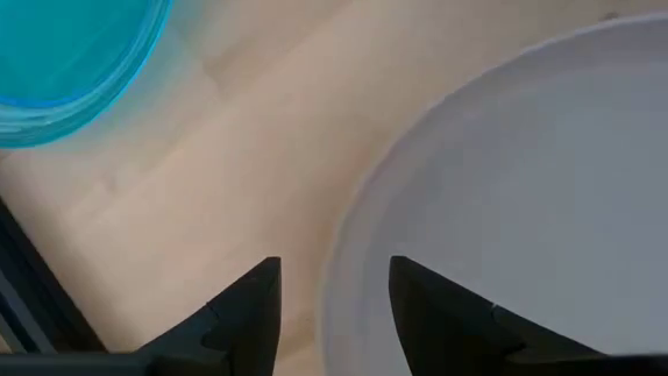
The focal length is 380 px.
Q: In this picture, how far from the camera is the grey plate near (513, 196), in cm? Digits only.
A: 13.1
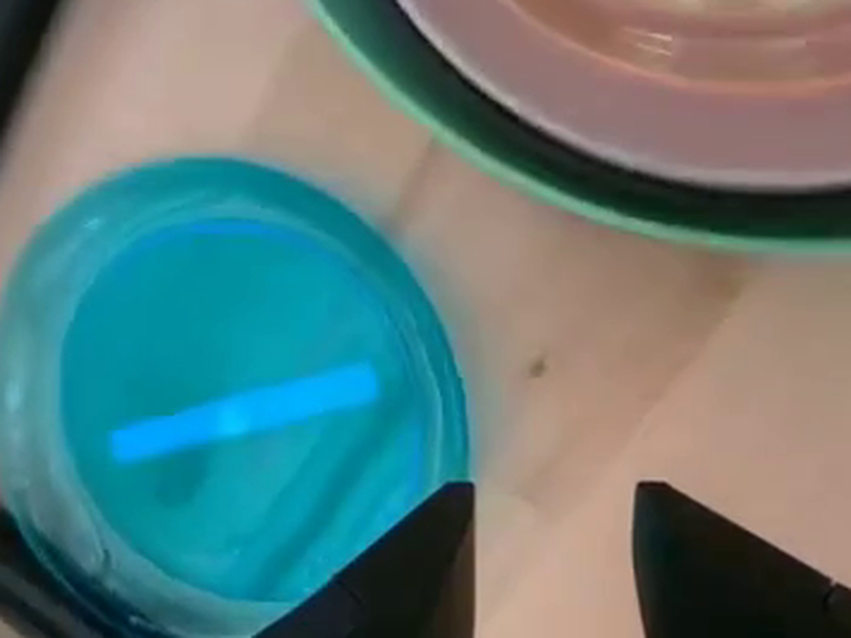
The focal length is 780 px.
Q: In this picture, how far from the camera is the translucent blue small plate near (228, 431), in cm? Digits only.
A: 24.1
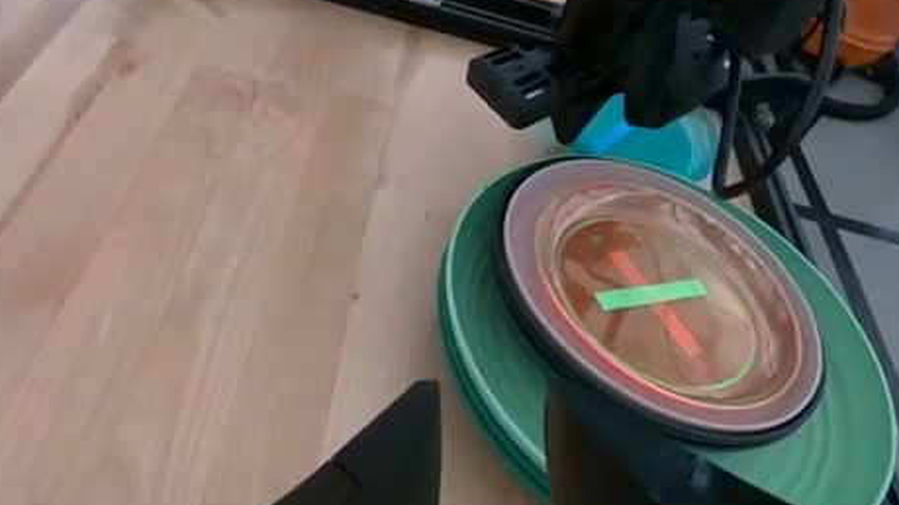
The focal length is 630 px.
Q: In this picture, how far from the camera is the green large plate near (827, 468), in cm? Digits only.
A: 30.9
